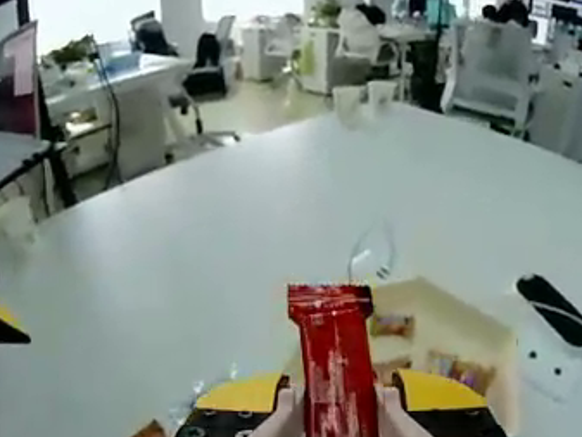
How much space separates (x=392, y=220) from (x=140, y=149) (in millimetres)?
2414

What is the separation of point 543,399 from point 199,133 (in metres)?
2.606

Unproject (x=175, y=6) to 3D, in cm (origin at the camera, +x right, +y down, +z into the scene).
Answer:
(-160.0, -271.0, 402.5)

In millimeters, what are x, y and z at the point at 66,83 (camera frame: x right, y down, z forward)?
(-1353, -758, 1760)

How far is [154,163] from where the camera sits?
8.442 feet

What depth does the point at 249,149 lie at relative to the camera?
0.751 metres

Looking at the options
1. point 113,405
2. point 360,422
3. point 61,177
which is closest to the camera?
point 360,422

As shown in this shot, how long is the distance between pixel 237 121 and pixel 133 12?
2.303 m

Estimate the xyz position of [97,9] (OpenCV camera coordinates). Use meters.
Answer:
(-2.437, -2.437, 3.444)

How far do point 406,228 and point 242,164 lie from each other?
0.344 m

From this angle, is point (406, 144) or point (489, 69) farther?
point (489, 69)

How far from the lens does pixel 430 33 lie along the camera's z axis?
132.12 inches

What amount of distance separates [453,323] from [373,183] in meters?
0.318

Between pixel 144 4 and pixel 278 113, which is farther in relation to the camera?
pixel 144 4

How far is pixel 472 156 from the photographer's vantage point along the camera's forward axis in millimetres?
675

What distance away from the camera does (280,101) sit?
3.771m

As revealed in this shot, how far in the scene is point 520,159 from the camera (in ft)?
2.151

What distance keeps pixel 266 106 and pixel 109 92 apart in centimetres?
202.6

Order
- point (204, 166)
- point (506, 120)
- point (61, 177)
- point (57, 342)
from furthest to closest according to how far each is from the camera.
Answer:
point (506, 120) > point (61, 177) > point (204, 166) > point (57, 342)

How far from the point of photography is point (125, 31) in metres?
3.811

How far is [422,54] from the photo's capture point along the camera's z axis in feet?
11.424

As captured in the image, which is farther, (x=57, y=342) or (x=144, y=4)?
(x=144, y=4)

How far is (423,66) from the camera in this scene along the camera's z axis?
353.9cm
